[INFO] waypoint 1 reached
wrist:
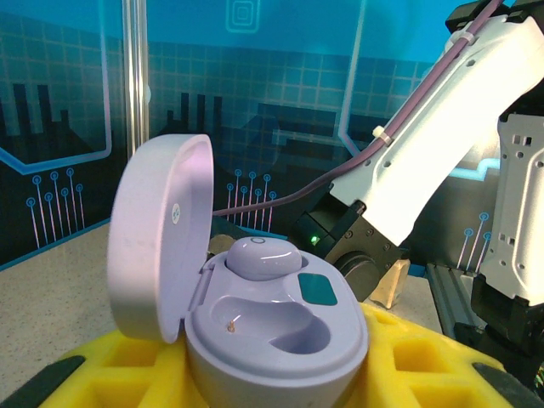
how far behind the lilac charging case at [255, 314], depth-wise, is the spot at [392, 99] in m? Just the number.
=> 0.581
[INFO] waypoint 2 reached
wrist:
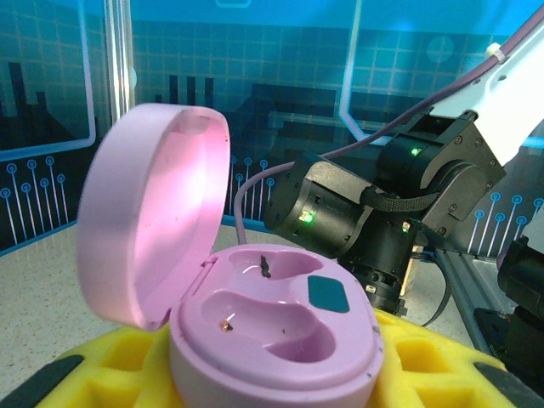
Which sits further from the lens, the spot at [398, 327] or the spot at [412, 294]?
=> spot at [412, 294]
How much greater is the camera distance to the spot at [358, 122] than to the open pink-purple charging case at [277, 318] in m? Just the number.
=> 0.593
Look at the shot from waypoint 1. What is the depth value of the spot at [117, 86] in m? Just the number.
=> 0.758
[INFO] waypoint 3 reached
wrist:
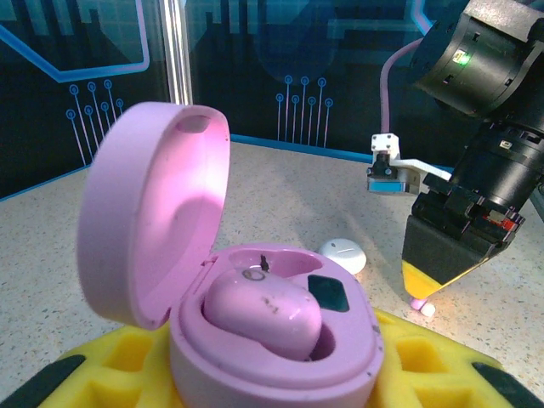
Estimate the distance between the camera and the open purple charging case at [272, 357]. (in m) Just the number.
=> 0.048
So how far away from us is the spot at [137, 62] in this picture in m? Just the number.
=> 0.686
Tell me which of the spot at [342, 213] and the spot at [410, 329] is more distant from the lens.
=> spot at [342, 213]
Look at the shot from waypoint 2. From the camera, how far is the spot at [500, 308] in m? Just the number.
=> 0.492
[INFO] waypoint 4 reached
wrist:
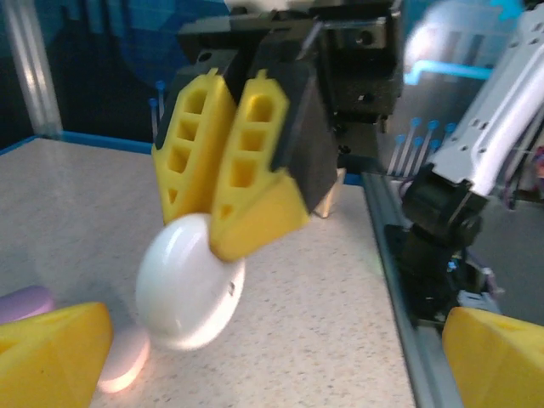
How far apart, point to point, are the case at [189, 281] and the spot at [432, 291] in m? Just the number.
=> 0.398
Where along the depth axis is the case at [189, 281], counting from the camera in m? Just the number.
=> 0.107
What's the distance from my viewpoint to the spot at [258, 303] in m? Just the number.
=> 0.390
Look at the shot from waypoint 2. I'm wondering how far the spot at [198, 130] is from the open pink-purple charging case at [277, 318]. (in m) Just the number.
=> 0.044
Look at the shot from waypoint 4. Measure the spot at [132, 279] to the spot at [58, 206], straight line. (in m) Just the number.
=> 0.211
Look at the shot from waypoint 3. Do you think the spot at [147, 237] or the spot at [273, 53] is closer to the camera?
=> spot at [147, 237]
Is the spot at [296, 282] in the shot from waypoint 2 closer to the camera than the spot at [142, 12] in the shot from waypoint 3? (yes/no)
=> Yes
